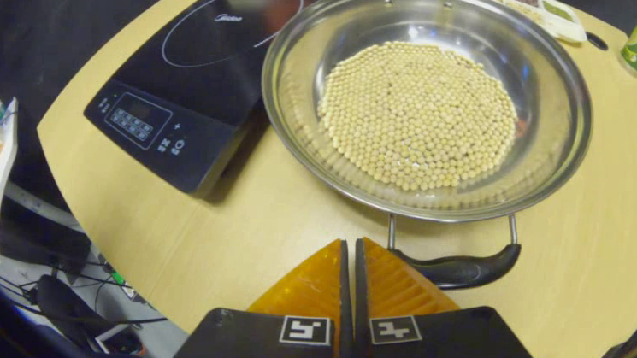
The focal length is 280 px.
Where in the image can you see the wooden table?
(593,267)

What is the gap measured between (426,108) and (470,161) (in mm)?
68

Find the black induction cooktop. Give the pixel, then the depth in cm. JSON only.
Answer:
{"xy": [200, 70], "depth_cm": 24.0}

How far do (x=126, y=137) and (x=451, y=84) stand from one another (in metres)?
0.323

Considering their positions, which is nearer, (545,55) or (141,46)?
(545,55)

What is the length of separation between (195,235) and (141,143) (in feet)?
0.342

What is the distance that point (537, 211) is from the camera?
0.183 metres

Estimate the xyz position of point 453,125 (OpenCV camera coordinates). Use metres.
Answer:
(0.121, -0.052, 0.221)

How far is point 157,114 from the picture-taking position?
222mm

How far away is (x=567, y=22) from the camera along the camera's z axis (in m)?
0.245

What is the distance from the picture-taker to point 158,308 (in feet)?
0.659

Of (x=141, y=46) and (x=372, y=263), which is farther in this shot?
(x=141, y=46)

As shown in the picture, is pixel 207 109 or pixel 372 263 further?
pixel 207 109

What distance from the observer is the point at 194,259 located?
21.8cm

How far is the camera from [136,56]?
0.904 ft

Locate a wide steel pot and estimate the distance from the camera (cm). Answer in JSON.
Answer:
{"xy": [427, 96], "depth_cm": 23.0}

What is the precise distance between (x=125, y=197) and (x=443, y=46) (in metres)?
0.403

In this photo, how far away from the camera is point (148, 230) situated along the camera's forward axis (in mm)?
234

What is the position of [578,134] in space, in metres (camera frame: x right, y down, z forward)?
(0.209, -0.030, 0.146)

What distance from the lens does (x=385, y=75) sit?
0.244 meters
